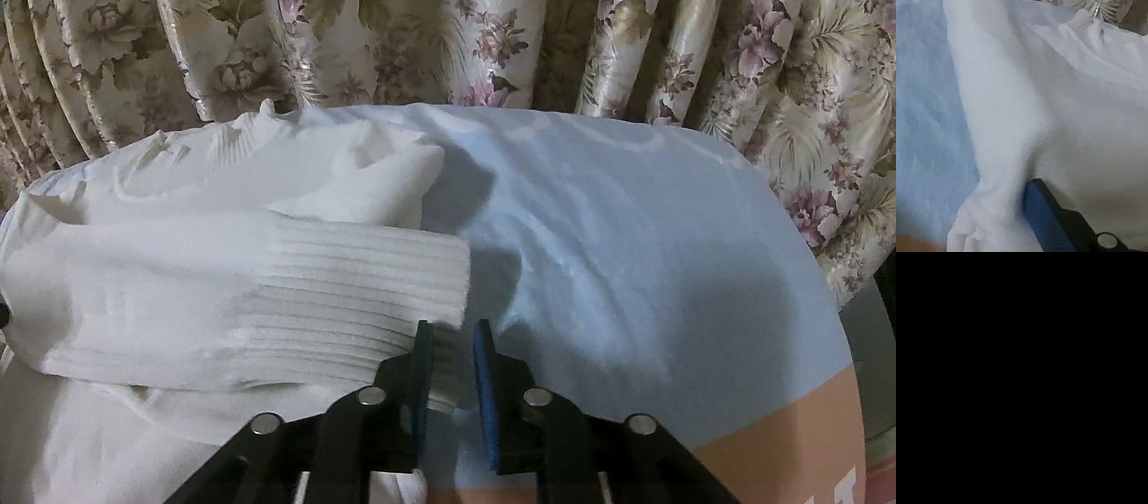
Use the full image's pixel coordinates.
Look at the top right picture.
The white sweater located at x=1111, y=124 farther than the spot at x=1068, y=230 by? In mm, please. 103
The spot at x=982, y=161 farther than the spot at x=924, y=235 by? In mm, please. 21
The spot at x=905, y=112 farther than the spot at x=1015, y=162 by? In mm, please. 24
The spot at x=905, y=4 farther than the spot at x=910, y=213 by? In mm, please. 95
